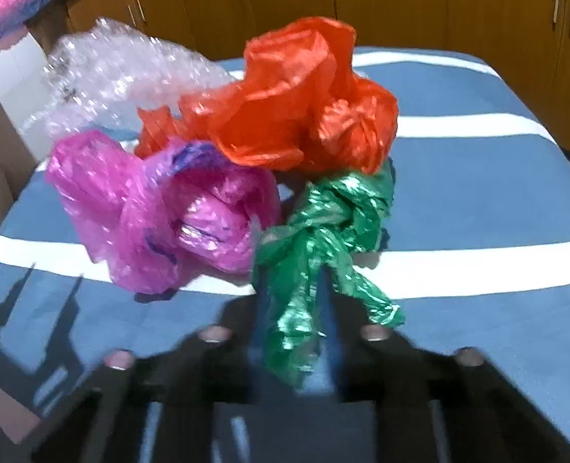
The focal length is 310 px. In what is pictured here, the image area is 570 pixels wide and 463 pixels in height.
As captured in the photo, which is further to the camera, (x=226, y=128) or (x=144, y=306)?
(x=144, y=306)

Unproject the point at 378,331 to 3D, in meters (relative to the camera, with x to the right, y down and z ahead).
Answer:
(0.027, 0.030, 0.085)

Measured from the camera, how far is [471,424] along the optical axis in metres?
0.052

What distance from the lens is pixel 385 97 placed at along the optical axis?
0.148m

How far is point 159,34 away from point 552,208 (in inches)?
58.52

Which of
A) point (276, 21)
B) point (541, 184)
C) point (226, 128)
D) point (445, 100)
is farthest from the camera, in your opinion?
point (276, 21)

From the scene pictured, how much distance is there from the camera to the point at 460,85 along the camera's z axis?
255 mm

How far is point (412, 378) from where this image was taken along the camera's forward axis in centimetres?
6.7

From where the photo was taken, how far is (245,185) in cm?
14.6

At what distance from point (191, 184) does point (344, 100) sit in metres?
0.084

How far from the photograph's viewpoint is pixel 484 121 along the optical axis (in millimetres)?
215

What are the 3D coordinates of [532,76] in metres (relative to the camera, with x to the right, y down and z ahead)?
(0.780, -0.461, 0.659)

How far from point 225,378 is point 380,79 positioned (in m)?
0.305

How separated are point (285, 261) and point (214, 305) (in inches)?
2.07

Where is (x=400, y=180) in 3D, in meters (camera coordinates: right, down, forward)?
(0.076, -0.032, 0.194)

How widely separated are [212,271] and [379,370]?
4.82 inches

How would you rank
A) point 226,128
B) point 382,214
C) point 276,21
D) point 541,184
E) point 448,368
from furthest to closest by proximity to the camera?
point 276,21, point 541,184, point 382,214, point 226,128, point 448,368

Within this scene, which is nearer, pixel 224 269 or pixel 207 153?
pixel 207 153

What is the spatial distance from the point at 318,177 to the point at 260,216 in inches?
1.35

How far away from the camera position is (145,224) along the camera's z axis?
0.134 meters

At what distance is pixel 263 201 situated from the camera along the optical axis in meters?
0.153

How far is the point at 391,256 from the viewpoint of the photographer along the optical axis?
0.161m

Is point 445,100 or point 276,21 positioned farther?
point 276,21
